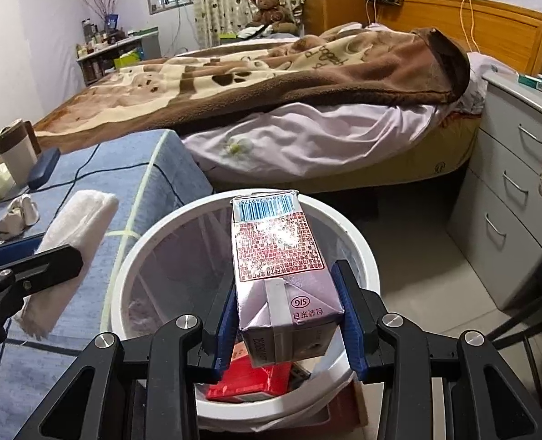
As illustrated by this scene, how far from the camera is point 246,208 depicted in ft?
0.427

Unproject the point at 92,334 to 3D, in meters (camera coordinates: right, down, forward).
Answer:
(-0.163, 0.107, 0.203)

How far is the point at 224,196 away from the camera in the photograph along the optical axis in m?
0.318

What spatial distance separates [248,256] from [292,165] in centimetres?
51.7

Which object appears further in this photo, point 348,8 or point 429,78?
point 348,8

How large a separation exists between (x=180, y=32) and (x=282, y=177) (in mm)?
2504

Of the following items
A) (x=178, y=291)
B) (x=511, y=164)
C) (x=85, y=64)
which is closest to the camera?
(x=178, y=291)

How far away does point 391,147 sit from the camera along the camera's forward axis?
594 mm

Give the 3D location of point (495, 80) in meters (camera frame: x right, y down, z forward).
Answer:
(0.567, -0.342, 0.467)

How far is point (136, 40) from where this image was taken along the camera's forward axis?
1922 mm

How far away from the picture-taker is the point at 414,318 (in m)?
0.668

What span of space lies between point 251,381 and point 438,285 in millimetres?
753

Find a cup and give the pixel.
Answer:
[17, 152]

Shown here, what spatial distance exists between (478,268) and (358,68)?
721mm

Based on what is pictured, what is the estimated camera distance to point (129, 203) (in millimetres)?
338

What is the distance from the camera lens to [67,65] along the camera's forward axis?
1688 millimetres

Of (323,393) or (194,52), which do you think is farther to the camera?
(194,52)

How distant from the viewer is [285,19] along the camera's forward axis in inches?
81.86
